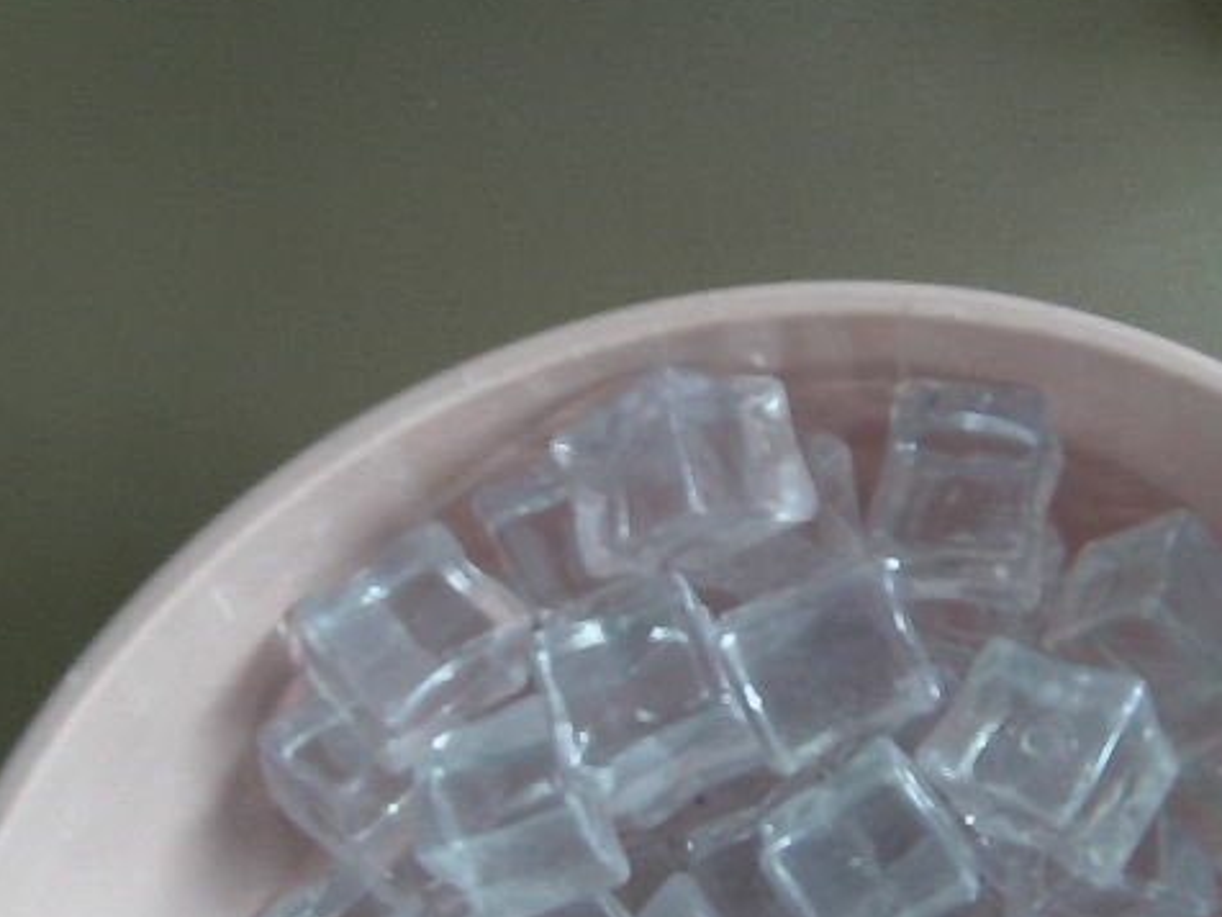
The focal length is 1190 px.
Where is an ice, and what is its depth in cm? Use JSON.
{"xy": [1051, 751], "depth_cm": 16.0}
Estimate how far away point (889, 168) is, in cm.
22.5
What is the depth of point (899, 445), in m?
0.158
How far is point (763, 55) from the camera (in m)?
0.223
